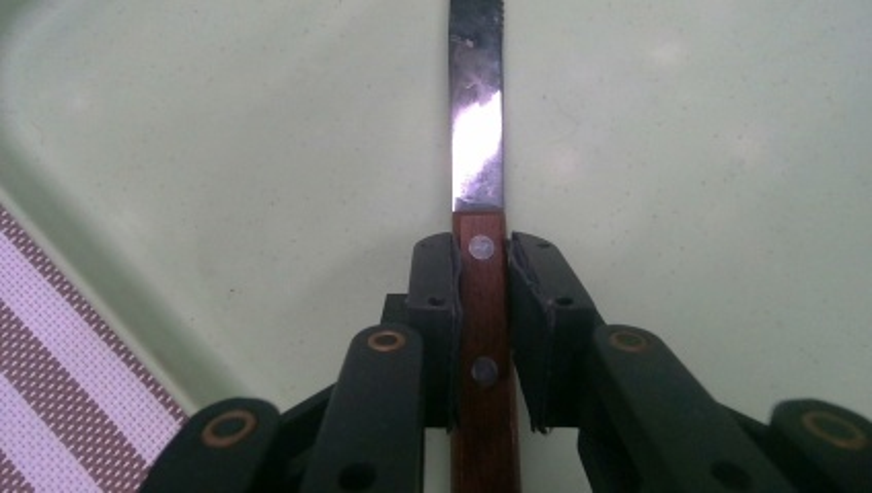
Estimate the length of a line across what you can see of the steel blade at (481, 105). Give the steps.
Real span ≈ 1.1 cm
Edge pixels: (451, 105), (501, 105)
Apparent span = 501 - 451 = 50 px
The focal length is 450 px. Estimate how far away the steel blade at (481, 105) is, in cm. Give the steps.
Distance from the camera = focal length · real span / apparent span = 450 · 1.1 / 50 = 9.9 cm
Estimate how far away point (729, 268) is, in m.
0.12
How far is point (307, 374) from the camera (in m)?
0.11
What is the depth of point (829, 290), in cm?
11.5
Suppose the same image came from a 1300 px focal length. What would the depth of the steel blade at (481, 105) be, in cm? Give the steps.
Distance from the camera = focal length · real span / apparent span = 1300 · 1.1 / 50 = 28.6 cm
